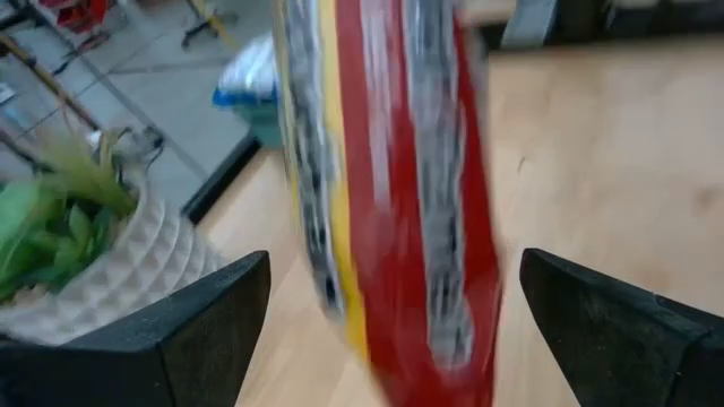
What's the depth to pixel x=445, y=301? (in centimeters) 6.9
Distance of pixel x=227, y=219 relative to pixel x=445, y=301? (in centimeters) 39.1
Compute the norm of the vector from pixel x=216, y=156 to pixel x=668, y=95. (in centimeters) 223.8
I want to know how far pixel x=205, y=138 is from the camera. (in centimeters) 243.8
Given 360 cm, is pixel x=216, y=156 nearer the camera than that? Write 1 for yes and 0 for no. 1
